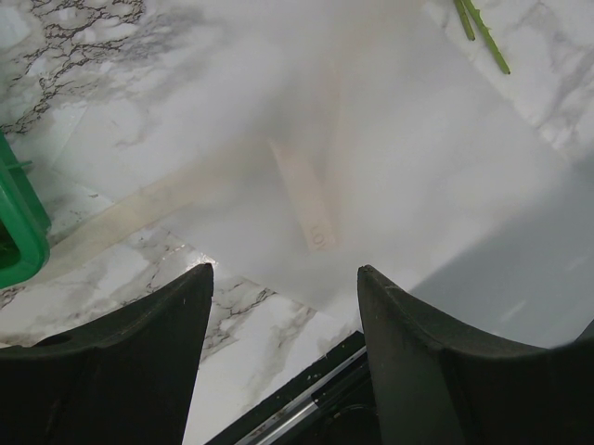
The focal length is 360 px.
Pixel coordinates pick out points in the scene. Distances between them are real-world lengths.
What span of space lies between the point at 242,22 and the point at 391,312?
24.3 cm

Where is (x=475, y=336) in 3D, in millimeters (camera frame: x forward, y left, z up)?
(76, -37, -23)

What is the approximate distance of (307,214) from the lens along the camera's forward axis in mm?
308

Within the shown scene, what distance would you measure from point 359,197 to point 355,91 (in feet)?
0.28

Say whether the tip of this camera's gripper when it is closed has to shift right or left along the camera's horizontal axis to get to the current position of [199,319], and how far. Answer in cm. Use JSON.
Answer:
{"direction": "left", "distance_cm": 2.9}

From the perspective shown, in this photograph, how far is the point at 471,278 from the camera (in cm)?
37.0

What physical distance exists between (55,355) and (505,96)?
1.239ft

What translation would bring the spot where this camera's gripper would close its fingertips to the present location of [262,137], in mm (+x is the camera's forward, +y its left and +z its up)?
(133, 23, 88)

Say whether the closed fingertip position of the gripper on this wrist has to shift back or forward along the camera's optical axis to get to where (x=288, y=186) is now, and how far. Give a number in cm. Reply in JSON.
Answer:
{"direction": "forward", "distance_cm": 14.9}

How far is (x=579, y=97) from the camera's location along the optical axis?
1.139 feet

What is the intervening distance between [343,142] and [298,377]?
22.8cm

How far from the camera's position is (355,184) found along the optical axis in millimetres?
312

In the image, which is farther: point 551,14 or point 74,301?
point 551,14

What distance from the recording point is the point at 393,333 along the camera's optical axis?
0.308 ft

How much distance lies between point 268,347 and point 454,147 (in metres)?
0.25

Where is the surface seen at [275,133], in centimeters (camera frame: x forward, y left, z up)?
(28.4, 1.9, 7.3)

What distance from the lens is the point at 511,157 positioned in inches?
13.56

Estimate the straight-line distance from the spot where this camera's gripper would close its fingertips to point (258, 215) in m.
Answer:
0.15

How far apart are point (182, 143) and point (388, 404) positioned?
231 mm

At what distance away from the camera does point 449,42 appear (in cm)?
30.0

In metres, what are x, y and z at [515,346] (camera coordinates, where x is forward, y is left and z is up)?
(0.071, -0.043, -0.024)

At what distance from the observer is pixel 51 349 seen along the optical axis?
0.07 meters

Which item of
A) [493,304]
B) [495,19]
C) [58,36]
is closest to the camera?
[58,36]

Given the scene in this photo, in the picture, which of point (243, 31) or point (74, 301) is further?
point (74, 301)

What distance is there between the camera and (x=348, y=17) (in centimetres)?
27.4

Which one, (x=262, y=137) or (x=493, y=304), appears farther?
(x=493, y=304)

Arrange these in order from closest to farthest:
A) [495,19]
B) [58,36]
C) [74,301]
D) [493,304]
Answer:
[58,36]
[74,301]
[495,19]
[493,304]
